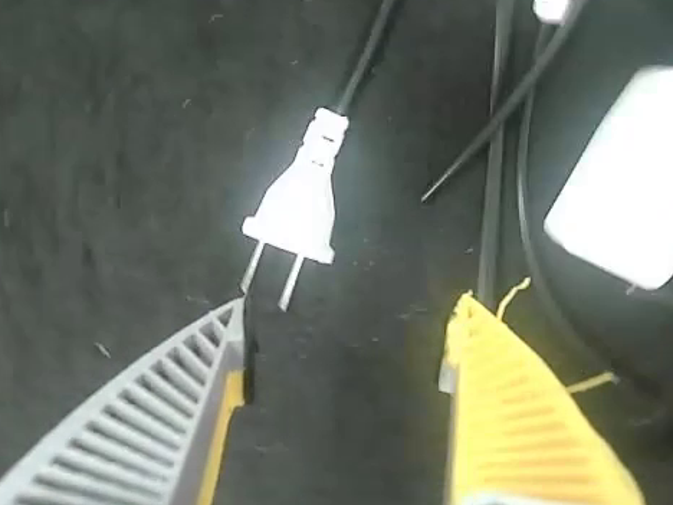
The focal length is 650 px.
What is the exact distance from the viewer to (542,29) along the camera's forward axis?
15.9 cm

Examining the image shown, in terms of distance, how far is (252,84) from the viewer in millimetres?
168

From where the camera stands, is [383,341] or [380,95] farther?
[383,341]

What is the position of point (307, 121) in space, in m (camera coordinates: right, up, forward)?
(-0.008, 0.034, 0.171)

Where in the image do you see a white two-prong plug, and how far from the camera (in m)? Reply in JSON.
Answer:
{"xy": [298, 199], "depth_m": 0.177}

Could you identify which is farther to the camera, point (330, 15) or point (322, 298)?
point (322, 298)

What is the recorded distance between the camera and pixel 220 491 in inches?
8.32

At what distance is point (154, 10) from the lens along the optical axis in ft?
0.533

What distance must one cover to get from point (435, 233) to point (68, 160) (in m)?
0.102

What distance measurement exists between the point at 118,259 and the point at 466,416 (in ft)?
0.400

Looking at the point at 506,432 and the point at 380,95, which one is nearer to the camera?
the point at 506,432

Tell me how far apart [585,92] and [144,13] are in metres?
0.114

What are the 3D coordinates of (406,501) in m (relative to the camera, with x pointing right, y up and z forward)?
(0.022, -0.078, 0.211)

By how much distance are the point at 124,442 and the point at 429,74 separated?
0.384ft

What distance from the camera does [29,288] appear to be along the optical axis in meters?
0.189

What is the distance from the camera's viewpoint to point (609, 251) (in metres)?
0.157

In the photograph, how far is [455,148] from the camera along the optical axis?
0.567 feet

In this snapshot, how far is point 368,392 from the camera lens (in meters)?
0.197
